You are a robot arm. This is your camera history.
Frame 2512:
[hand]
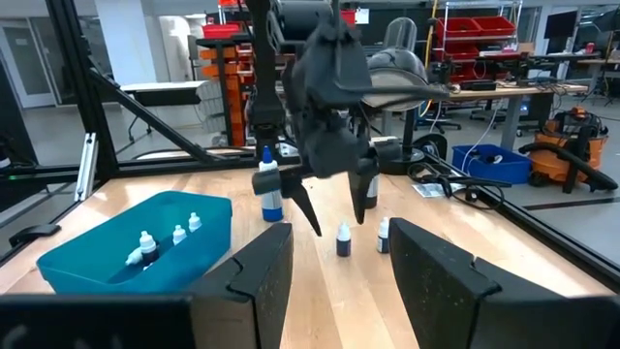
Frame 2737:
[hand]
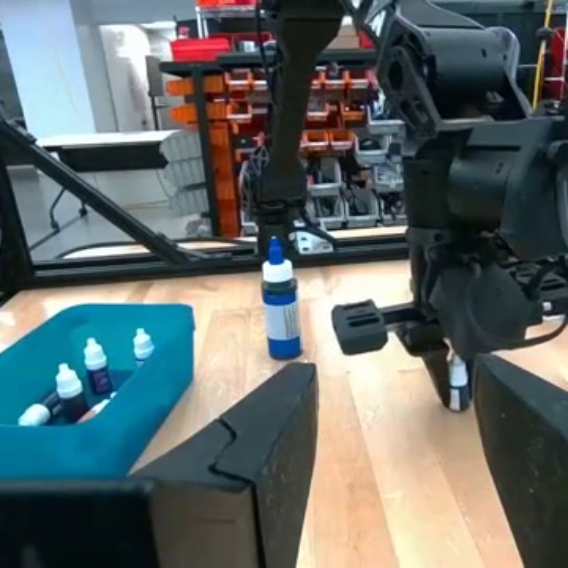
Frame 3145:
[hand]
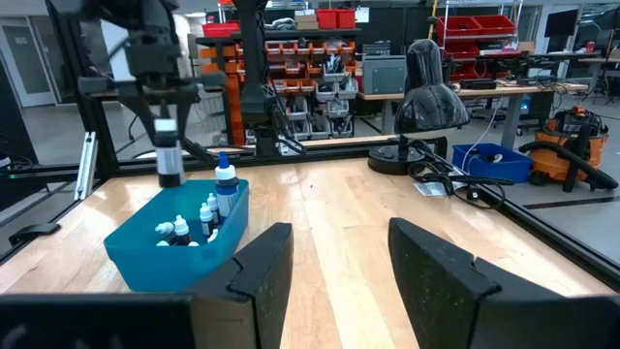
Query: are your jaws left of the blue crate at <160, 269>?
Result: No
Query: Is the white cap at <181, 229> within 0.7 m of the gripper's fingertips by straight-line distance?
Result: Yes
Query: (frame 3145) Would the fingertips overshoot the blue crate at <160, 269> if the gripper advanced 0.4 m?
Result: Yes
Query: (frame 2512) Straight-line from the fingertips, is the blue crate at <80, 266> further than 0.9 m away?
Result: No
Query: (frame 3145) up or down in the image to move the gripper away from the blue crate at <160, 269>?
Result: Up
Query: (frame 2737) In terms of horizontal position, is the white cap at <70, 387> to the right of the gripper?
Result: No
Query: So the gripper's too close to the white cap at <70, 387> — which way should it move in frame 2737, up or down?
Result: Up
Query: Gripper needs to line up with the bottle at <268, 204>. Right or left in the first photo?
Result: Left
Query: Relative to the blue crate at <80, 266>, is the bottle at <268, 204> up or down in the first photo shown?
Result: Up
